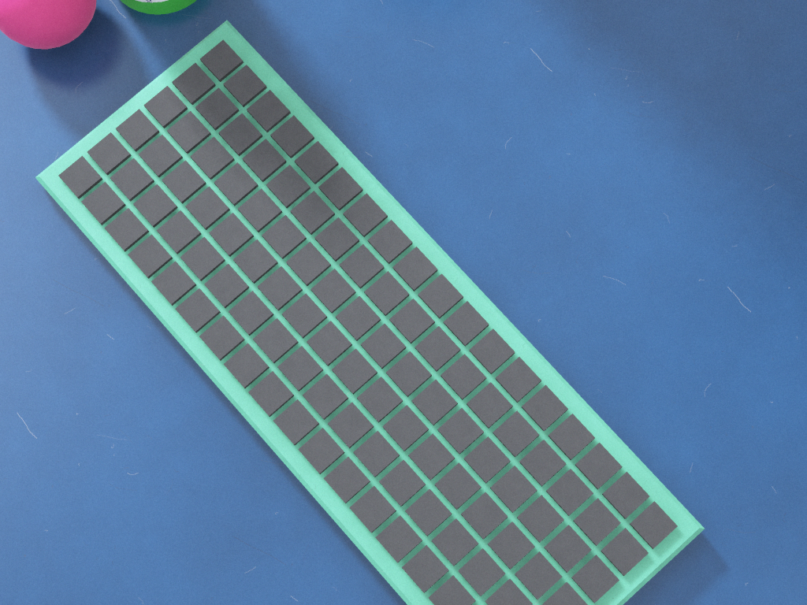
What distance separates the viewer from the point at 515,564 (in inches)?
27.92

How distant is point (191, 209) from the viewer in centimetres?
75.9

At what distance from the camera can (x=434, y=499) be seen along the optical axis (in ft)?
2.36

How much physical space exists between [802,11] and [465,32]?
178mm

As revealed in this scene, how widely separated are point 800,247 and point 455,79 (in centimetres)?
19.8

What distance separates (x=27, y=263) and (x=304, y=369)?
15.9 cm

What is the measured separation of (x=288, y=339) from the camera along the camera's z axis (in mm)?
740

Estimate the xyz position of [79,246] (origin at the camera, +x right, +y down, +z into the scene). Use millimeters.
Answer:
(-168, -29, 775)

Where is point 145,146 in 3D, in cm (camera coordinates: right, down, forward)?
(-13.3, -8.0, 77.2)

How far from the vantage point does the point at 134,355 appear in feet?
2.49

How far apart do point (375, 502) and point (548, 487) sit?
0.08 metres

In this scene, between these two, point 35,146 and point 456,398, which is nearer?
point 456,398

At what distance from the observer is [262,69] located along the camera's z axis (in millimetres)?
779

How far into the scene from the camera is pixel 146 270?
752 mm

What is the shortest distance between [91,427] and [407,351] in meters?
0.16

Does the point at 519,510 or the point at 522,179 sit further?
the point at 522,179

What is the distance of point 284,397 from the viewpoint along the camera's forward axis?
73.3 cm

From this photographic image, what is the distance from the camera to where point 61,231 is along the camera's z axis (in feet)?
2.55

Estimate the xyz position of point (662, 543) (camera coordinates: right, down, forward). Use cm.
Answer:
(12.3, 11.5, 71.1)

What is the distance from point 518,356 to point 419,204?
0.10m
